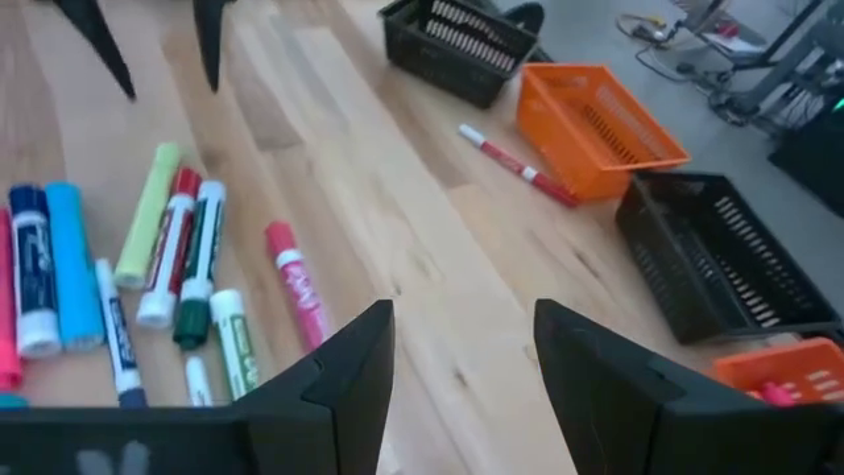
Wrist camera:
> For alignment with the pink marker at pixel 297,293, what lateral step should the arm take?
Left by 9.1cm.
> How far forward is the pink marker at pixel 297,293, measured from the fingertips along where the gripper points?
14.5cm.
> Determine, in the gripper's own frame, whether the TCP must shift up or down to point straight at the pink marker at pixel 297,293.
Down.
